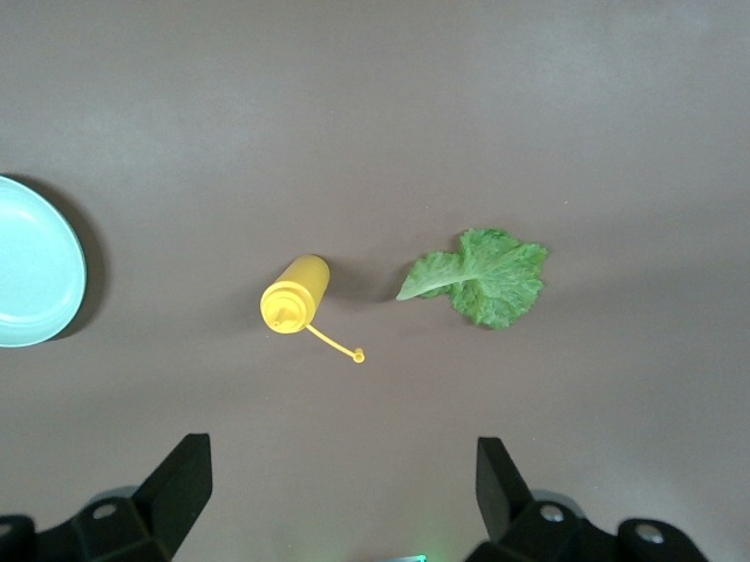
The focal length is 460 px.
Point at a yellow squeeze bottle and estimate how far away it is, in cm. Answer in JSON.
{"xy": [292, 294], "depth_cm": 38.4}
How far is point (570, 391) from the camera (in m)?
0.57
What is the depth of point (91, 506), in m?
0.11
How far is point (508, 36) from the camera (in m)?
0.47
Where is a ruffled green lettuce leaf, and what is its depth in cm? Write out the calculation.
Location: (486, 274)
Opposite edges: (425, 256), (538, 294)
Span in pixels = √((538 − 425)² + (294 − 256)²) = 119 px
True span ≈ 14.0 cm
Distance = focal length × true span ÷ span in pixels = 460 × 14.0 ÷ 119 = 54.1 cm
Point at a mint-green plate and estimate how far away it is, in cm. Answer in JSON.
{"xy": [31, 265], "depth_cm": 51.6}
